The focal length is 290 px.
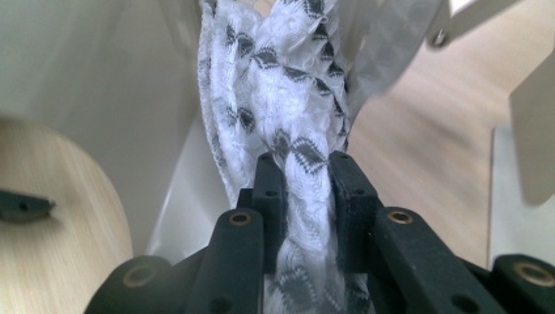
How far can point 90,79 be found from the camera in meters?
0.10

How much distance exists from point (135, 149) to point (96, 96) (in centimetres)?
3.1

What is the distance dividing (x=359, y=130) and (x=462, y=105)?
0.08m

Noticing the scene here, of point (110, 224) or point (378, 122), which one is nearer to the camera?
point (110, 224)

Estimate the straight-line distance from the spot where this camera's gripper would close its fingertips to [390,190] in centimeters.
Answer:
7.3

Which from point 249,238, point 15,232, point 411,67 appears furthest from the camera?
point 411,67

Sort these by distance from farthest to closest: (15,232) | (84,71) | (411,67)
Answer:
(411,67) → (15,232) → (84,71)

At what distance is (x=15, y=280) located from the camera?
0.13m

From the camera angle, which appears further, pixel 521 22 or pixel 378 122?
pixel 521 22

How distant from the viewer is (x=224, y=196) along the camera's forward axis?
0.506 ft

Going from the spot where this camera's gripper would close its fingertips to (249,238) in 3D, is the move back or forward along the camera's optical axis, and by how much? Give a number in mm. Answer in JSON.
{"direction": "back", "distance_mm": 49}

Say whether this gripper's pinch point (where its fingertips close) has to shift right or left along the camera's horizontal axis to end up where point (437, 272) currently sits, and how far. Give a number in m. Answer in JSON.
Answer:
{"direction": "right", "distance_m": 0.021}

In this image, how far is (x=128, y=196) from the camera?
0.12 metres

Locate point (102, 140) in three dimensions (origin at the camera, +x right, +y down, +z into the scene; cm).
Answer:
(-6.4, -0.6, 10.3)

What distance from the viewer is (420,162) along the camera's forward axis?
0.17 m

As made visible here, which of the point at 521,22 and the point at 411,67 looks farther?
the point at 521,22

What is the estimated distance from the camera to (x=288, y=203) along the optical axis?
0.08 m

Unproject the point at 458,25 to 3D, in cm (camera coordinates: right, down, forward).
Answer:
(9.4, -6.8, 14.6)

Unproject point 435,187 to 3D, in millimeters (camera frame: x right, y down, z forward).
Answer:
(89, 18, 160)

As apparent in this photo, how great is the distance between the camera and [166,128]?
0.495 feet

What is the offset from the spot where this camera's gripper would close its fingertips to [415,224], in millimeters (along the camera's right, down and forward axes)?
(24, 10, -45)

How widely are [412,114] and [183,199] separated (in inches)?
6.04

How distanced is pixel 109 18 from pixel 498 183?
0.678ft

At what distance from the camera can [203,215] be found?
0.15 metres

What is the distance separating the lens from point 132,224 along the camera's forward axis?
0.13m

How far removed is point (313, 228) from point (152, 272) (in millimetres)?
41

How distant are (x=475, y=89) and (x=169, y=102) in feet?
0.68
